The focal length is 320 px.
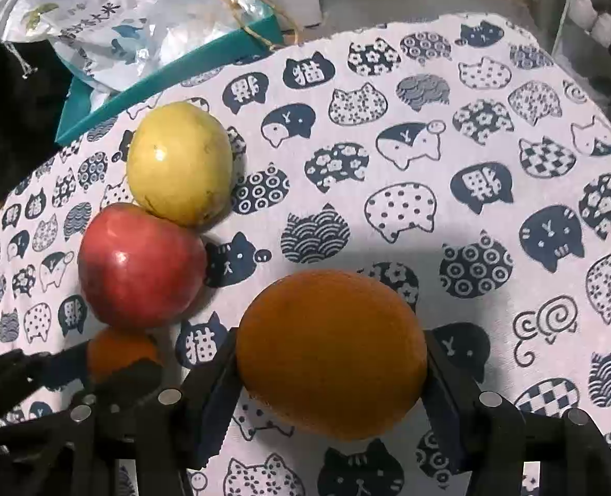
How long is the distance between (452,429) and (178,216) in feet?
0.568

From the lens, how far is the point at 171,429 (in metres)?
0.063

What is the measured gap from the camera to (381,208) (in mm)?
182

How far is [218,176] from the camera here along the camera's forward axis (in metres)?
0.181

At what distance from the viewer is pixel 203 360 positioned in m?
0.172

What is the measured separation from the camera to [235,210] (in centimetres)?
20.7

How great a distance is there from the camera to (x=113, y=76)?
369 millimetres

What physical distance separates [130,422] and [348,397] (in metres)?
0.061

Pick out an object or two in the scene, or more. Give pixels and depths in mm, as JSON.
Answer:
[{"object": "large orange", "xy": [331, 353], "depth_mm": 82}]

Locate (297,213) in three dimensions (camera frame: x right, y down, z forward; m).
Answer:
(-0.005, -0.021, 0.195)

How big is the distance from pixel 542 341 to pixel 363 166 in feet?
0.483

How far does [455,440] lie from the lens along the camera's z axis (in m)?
0.062

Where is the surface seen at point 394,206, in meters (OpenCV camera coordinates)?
(0.051, -0.025, 0.180)

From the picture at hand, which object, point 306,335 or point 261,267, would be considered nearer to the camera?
point 306,335

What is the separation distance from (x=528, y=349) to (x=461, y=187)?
0.326 feet

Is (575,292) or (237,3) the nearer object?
(575,292)

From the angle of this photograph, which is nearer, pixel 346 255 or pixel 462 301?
pixel 462 301

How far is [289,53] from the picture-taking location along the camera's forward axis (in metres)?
0.224
